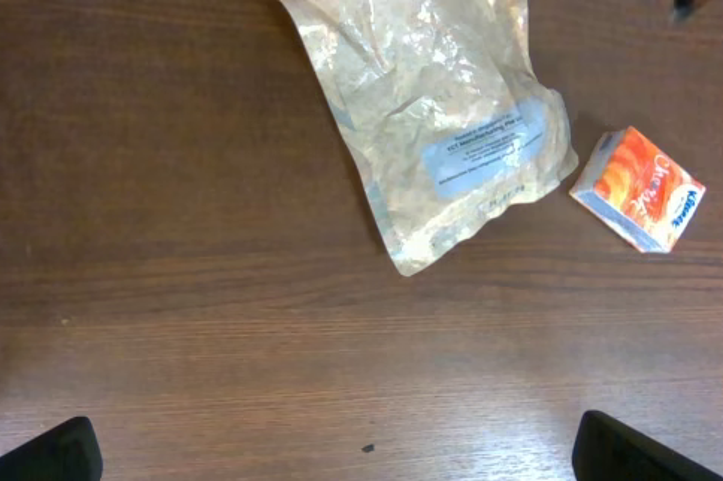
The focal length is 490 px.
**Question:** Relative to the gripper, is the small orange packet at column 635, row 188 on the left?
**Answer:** no

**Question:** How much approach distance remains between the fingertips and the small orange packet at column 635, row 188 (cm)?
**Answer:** 23.0 cm

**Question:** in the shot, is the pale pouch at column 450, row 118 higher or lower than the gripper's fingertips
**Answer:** higher

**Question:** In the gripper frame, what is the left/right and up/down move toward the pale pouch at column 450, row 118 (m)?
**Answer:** 0.064 m right and 0.027 m up

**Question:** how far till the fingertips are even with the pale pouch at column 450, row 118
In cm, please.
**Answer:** 22.4 cm

